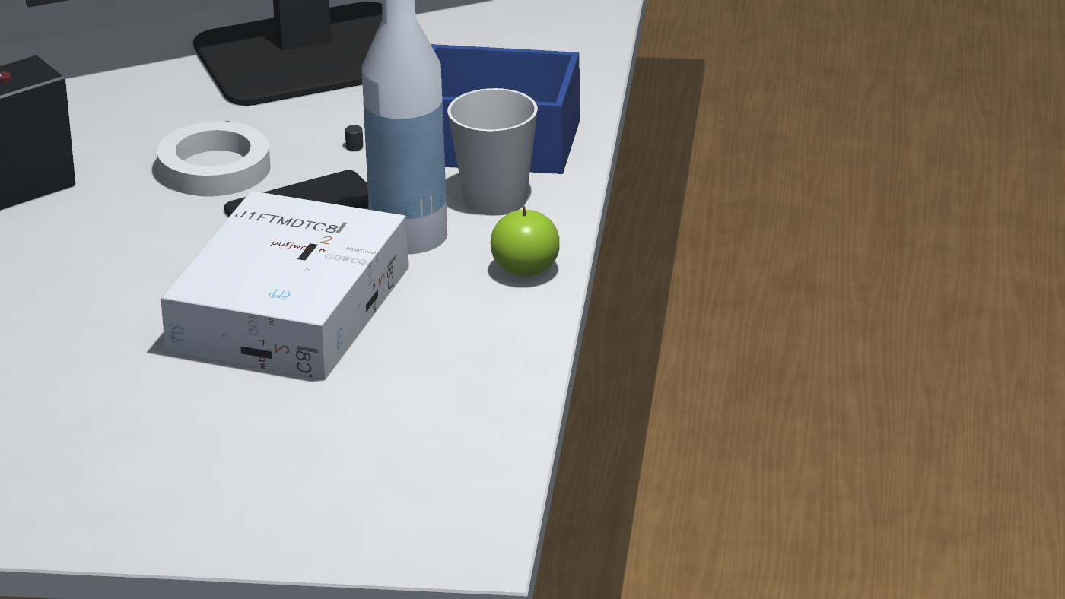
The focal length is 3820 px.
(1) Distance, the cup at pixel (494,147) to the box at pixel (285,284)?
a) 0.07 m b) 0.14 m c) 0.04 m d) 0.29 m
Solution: d
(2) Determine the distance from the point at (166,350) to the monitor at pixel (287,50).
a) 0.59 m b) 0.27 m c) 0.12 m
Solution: a
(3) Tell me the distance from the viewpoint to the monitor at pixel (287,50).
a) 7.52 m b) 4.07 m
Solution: b
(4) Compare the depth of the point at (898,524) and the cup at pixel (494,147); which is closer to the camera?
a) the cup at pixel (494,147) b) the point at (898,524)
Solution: a
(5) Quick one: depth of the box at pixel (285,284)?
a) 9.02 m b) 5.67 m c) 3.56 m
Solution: c
